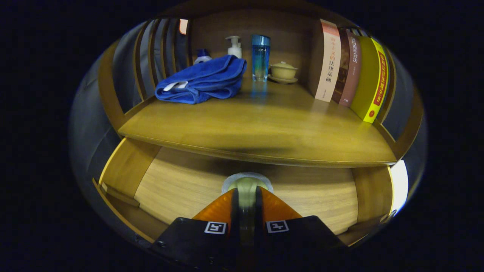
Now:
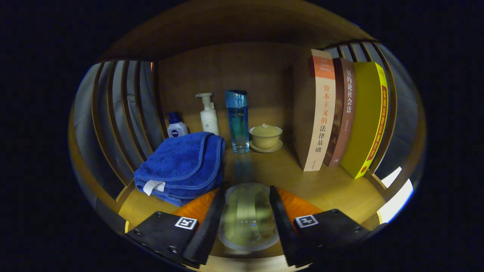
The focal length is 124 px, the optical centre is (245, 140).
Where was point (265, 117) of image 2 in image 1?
[284, 59]
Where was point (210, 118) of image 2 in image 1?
[236, 52]
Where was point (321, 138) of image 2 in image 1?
[330, 70]
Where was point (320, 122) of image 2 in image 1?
[329, 58]
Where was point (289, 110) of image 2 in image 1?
[307, 59]
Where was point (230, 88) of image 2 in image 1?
[257, 33]
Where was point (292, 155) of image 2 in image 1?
[305, 89]
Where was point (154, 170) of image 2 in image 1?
[180, 76]
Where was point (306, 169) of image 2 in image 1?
[317, 97]
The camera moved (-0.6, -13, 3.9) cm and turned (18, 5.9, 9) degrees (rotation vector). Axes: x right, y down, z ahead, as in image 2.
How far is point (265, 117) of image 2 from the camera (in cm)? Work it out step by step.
Match in image 1: (284, 59)
Lens distortion: too large to triangulate
Estimated depth ~ 38.1 cm
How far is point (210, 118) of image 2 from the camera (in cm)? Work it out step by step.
Match in image 1: (236, 52)
Lens distortion: too large to triangulate
Estimated depth ~ 33.7 cm
